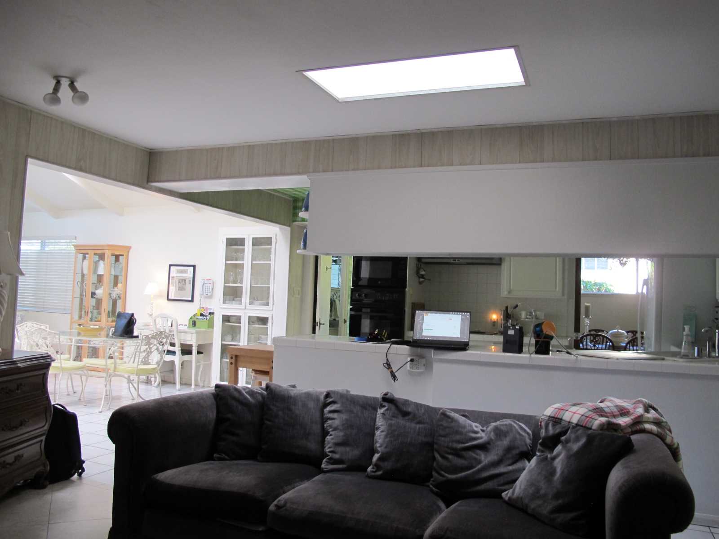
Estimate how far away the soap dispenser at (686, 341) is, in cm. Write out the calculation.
Edges: (687, 325), (687, 357)
True span ~ 23.9 cm
Span in pixels = 357 - 325 = 32 px
Focal length ~ 580 px
Distance = focal length * true span / span in pixels = 580 * 23.9 / 32 = 433.2 cm
